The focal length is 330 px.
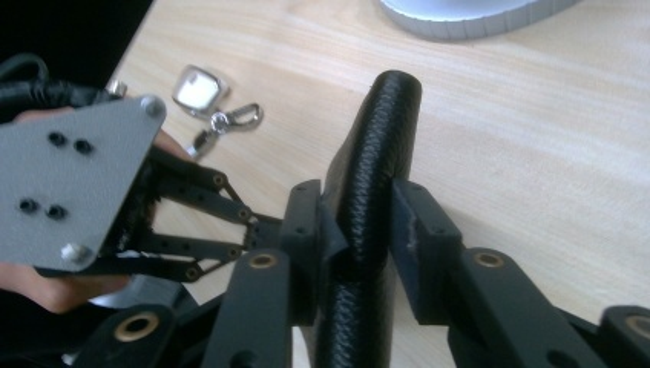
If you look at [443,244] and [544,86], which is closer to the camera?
[443,244]

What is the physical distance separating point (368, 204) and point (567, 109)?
13.1cm

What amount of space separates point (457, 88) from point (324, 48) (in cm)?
11.1

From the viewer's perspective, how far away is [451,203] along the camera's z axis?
0.568ft

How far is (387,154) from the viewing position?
9.2 cm

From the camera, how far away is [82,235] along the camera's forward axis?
113mm

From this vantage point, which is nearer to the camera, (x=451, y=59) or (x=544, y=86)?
(x=544, y=86)

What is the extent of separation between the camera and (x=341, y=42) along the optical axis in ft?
0.807

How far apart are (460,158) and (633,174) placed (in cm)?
6.9

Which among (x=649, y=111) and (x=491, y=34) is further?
(x=491, y=34)

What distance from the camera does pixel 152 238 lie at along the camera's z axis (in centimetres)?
15.6

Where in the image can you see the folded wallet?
[371,154]

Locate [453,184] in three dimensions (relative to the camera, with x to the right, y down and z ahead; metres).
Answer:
(0.068, 0.001, 0.175)

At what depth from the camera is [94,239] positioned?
0.378 feet

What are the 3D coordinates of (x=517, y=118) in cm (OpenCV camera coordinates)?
(9.8, -3.3, 16.8)

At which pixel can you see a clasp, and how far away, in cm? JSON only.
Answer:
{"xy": [230, 118], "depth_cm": 28.4}

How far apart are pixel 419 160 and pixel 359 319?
4.96 inches

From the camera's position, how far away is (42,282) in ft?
0.465

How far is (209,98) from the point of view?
0.974 ft
